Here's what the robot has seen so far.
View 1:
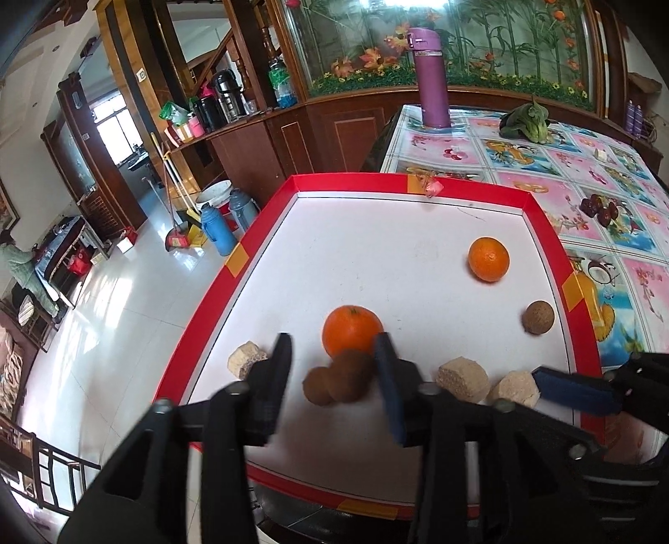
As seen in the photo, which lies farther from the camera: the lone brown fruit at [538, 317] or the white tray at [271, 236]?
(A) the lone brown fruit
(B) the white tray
(B) the white tray

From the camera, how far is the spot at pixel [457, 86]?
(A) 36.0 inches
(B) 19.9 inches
(A) 36.0 inches

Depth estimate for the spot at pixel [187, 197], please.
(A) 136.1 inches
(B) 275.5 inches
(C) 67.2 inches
(C) 67.2 inches

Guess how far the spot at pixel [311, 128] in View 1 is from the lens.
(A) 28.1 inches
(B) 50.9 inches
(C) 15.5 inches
(B) 50.9 inches

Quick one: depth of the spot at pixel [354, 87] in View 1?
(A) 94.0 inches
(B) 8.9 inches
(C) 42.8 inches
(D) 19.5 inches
(C) 42.8 inches

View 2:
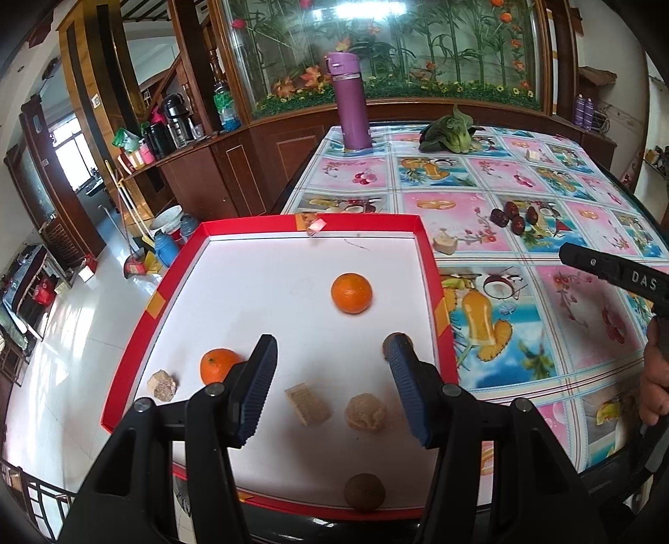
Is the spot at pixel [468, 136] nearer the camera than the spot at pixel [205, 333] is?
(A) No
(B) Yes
(A) No

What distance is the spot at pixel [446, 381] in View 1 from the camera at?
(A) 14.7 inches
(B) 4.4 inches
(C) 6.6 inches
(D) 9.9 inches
(B) 4.4 inches

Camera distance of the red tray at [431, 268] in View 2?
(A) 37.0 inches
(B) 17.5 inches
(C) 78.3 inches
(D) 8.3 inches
(D) 8.3 inches

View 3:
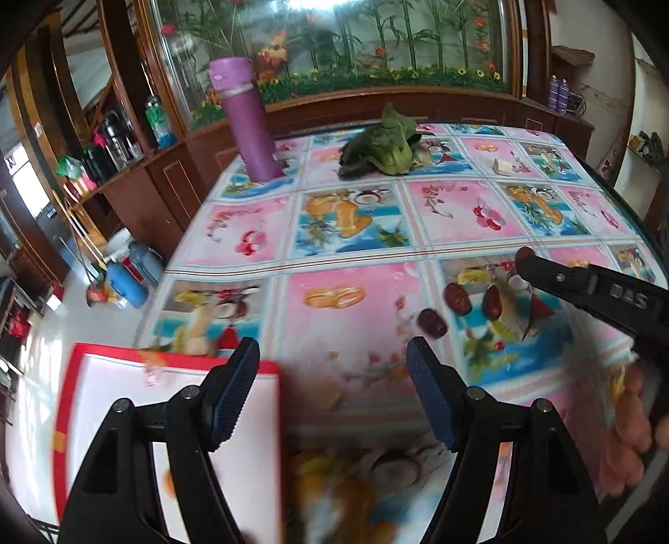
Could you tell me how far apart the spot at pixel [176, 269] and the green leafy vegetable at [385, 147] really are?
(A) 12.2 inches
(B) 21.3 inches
(A) 12.2 inches

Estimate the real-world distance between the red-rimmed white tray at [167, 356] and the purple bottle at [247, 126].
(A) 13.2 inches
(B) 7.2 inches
(A) 13.2 inches

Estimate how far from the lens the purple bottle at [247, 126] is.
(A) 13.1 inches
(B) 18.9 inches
(A) 13.1 inches

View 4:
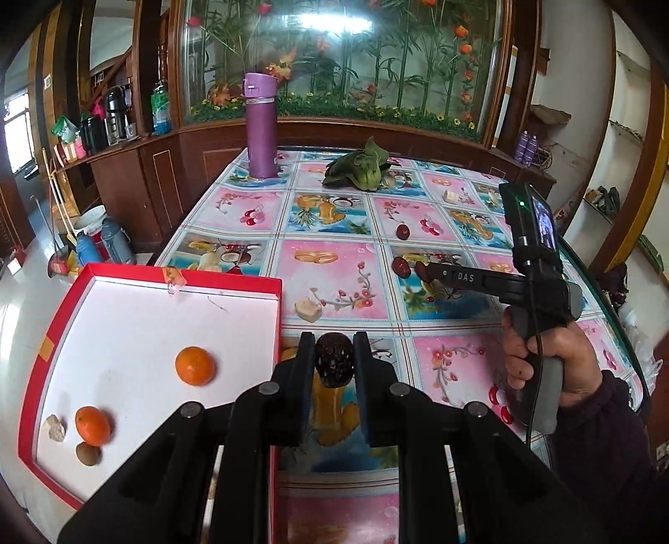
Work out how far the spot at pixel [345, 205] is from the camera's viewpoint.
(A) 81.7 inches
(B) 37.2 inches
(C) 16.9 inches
(C) 16.9 inches

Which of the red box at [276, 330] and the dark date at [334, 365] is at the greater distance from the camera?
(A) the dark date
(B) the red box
(B) the red box

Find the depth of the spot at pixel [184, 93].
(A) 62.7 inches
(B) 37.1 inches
(B) 37.1 inches

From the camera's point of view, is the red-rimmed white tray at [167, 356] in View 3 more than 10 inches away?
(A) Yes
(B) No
(B) No

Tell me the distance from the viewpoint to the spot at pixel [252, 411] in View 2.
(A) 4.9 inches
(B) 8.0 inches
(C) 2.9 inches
(C) 2.9 inches

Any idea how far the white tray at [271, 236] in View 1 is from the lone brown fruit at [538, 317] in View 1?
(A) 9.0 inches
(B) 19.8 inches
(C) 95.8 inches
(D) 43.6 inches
(A) 9.0 inches

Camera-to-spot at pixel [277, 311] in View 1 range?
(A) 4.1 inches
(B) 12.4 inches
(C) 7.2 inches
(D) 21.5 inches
(C) 7.2 inches

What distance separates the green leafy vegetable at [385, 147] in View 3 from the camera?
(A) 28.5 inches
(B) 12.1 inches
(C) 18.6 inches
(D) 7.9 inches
(B) 12.1 inches

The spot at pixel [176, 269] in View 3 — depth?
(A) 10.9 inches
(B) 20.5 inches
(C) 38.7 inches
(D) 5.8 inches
(A) 10.9 inches

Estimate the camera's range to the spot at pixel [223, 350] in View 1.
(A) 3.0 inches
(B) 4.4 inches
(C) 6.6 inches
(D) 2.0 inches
(C) 6.6 inches

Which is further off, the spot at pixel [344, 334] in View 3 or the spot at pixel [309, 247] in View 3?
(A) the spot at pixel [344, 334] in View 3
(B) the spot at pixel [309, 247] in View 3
(B) the spot at pixel [309, 247] in View 3

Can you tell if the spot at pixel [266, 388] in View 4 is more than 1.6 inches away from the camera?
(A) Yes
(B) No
(A) Yes

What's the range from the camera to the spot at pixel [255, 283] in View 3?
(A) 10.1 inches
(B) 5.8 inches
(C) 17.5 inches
(A) 10.1 inches

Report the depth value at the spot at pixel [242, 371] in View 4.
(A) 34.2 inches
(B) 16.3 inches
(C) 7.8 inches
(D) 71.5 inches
(C) 7.8 inches

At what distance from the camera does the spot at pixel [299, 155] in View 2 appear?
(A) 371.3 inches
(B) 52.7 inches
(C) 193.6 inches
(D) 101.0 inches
(B) 52.7 inches

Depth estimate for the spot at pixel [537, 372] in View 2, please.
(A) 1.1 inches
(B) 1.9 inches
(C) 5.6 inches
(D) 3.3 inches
(C) 5.6 inches

